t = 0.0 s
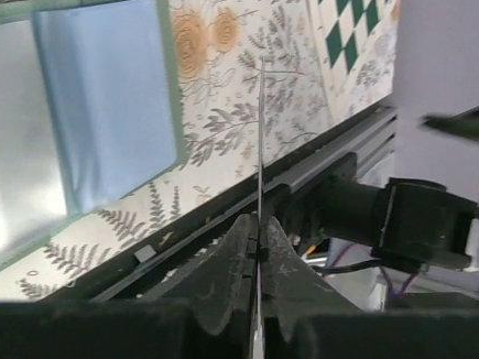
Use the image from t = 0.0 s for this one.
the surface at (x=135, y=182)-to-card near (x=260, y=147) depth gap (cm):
13
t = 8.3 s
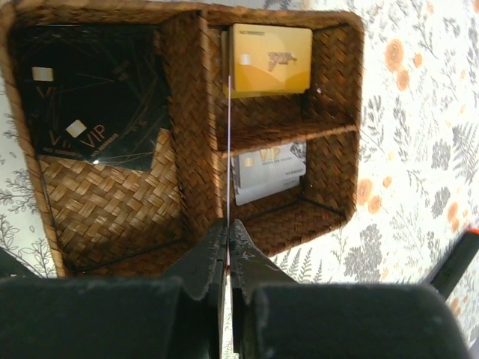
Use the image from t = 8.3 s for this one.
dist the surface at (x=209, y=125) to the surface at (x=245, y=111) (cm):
11
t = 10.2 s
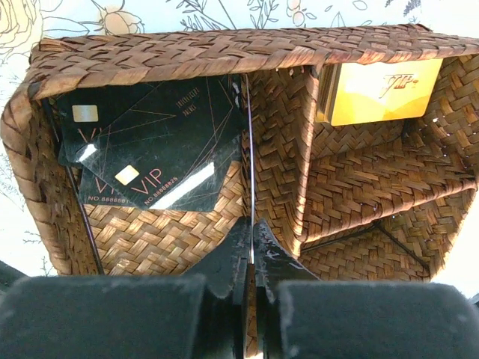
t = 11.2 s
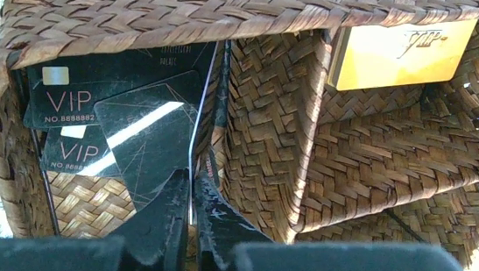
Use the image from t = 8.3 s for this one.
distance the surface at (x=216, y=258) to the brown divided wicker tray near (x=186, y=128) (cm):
17
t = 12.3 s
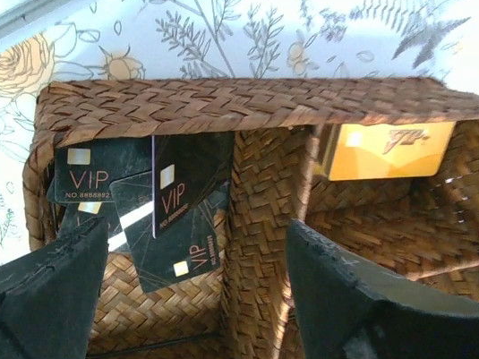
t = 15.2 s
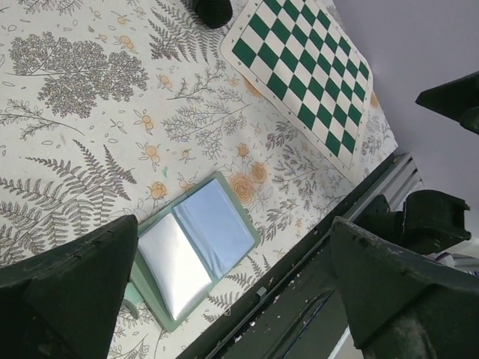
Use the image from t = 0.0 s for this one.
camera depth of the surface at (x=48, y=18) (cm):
20
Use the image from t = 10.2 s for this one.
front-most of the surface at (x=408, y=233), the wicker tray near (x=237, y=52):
wicker tray near (x=237, y=52)
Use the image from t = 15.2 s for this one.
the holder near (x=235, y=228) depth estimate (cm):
38
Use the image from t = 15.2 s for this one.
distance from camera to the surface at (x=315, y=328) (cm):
43
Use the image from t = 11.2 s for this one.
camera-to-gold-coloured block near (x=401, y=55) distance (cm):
22
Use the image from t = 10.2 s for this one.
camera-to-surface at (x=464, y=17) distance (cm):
24
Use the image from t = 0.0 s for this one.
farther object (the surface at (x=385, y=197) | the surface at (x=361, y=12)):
surface at (x=361, y=12)
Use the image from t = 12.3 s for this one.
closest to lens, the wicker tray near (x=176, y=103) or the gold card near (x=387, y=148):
wicker tray
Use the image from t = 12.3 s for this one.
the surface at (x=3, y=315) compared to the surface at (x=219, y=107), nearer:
surface at (x=3, y=315)
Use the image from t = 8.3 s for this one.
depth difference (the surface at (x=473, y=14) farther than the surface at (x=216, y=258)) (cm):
40
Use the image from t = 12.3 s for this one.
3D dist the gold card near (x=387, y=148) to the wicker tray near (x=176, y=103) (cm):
15
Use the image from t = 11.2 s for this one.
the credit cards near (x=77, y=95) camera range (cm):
17
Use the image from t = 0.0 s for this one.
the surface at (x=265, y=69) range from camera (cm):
37
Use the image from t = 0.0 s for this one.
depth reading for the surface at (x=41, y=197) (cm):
21
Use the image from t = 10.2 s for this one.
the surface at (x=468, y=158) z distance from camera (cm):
22
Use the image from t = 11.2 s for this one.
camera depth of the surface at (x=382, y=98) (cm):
27
